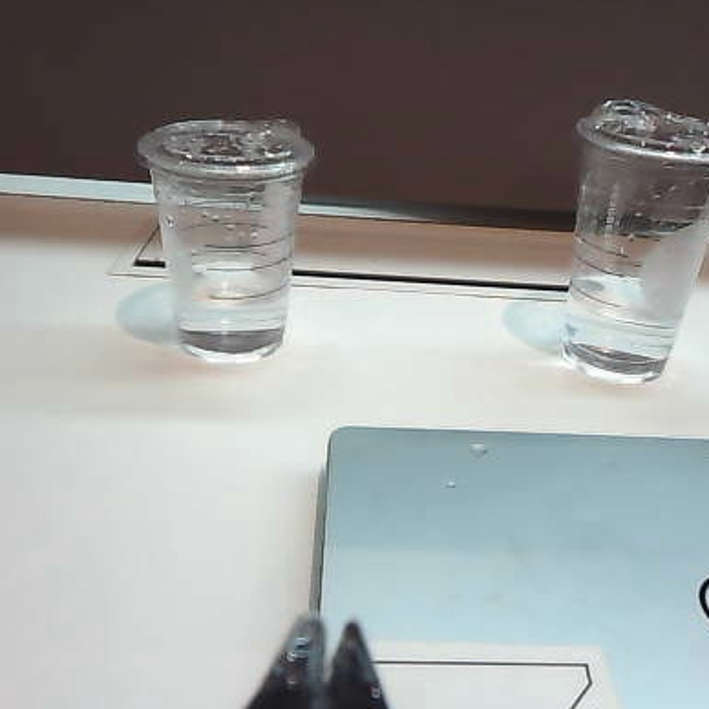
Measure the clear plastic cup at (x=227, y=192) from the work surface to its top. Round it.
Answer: Roughly 13 cm
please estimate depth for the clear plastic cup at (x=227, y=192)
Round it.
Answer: Roughly 43 cm
